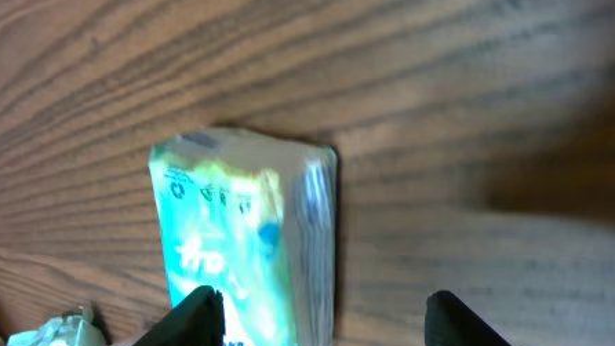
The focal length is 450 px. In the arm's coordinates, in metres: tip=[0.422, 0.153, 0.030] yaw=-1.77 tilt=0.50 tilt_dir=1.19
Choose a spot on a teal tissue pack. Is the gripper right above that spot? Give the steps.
Teal tissue pack: pixel (243, 254)
Going straight down, the gripper lands at: (400, 231)
Error right in the image ≈ -0.034 m
Error up in the image ≈ -0.002 m
Image right, in the arm's axes = (cos(yaw), sin(yaw)) = (cos(-1.77), sin(-1.77)) = (-0.198, -0.980)
Image up, in the arm's axes = (-sin(yaw), cos(yaw)) = (0.980, -0.198)
Move = error right · image right + error up · image up = -0.034 · (-0.198, -0.980) + (-0.002) · (0.980, -0.198) = (0.005, 0.034) m
New position = tip + move = (0.422, 0.153) + (0.005, 0.034) = (0.427, 0.187) m
Distance to move = √(0.005² + 0.034²) = 0.034 m
Lined up (within 0.02 m)? 0.034 ≥ 0.02, so no
